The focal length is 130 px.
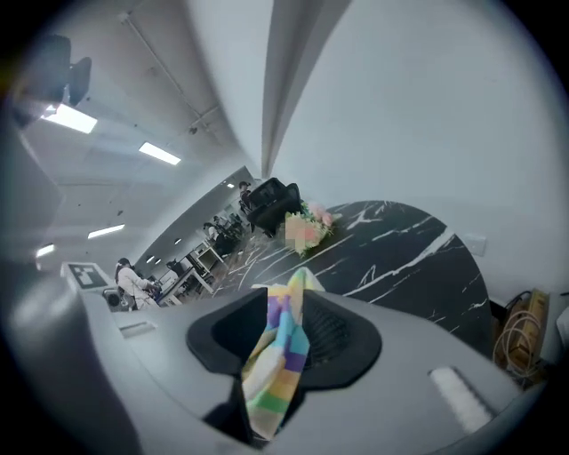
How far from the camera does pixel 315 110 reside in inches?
25.36

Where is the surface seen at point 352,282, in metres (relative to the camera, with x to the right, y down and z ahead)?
(0.111, 0.102, 0.206)

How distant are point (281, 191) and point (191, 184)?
384.8 cm

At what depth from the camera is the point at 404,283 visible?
0.469 feet

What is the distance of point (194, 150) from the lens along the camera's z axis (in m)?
2.995

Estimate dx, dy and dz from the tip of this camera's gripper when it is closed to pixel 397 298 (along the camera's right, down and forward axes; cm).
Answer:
(15.2, 4.6, 2.7)

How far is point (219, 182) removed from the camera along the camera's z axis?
3.757 metres

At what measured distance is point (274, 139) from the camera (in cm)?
149.1

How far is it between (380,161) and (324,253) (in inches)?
21.49

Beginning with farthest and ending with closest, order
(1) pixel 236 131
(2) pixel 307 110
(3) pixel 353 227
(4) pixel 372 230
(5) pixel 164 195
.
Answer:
(5) pixel 164 195 > (1) pixel 236 131 > (2) pixel 307 110 > (3) pixel 353 227 > (4) pixel 372 230

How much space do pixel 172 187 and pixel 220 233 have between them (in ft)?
7.346

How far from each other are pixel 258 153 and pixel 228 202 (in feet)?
10.265

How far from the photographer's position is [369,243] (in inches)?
10.04

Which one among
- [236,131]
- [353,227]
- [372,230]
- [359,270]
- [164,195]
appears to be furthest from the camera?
[164,195]

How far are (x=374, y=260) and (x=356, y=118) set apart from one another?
62.0cm

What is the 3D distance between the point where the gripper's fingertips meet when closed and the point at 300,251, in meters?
0.263

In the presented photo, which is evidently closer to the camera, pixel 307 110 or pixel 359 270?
pixel 359 270

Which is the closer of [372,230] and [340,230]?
[372,230]

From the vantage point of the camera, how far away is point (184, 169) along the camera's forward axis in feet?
10.680

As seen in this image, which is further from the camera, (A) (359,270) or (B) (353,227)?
(B) (353,227)

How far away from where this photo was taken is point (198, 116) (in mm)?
1938

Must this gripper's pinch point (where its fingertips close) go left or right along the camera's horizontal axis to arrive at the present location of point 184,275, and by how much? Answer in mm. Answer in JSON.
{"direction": "left", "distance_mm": 1581}

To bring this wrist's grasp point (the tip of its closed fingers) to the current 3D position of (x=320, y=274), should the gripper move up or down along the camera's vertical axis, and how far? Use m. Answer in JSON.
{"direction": "down", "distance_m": 0.056}

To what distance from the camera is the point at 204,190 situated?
366.7 cm

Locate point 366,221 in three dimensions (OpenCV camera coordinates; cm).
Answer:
(20.6, -0.3, 32.0)

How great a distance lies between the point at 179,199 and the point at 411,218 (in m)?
4.894

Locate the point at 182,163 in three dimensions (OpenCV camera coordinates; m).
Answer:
(-3.023, -1.730, 3.087)
